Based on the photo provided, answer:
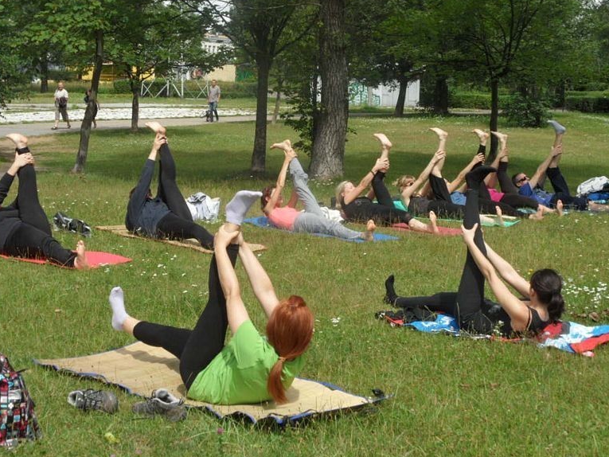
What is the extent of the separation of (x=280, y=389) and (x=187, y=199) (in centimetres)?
893

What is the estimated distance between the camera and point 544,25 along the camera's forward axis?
70.0 feet

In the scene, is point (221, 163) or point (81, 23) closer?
point (81, 23)

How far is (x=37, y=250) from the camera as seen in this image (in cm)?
1026

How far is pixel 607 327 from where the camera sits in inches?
295

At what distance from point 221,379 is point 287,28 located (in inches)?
672

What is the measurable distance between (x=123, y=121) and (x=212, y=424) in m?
36.0

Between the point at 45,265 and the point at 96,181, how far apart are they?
29.7ft

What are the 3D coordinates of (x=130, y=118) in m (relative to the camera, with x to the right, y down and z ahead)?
(-8.19, -5.18, 42.58)

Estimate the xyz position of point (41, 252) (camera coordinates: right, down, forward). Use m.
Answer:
(-2.95, 0.27, 10.20)

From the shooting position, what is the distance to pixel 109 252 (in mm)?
11031

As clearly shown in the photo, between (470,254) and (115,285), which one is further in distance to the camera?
(115,285)

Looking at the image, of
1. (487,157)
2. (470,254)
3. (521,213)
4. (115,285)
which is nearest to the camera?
(470,254)

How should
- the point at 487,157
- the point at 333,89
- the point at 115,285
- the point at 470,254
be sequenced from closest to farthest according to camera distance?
the point at 470,254 < the point at 115,285 < the point at 333,89 < the point at 487,157

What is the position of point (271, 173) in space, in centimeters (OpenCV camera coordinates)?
(-79, -129, 2149)

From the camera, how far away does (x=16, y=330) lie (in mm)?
7571

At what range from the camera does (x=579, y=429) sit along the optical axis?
5387mm

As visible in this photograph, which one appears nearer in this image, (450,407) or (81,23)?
(450,407)

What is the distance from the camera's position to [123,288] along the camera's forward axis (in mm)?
9069

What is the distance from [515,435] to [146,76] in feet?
83.9

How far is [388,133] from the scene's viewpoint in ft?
119

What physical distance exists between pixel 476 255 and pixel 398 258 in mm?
3342

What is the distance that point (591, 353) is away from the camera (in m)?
6.87
